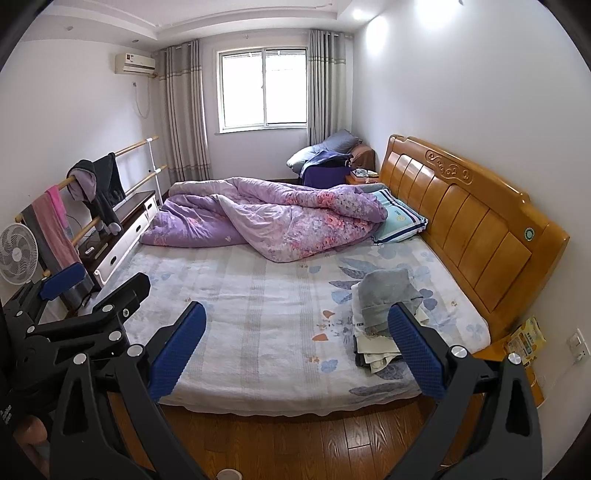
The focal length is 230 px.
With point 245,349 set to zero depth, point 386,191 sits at 94.8 centimeters.
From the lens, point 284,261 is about 121.0 centimeters away.
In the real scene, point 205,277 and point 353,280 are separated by 73.9 centimeters, point to point.
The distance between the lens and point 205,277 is 108.2 centimeters.
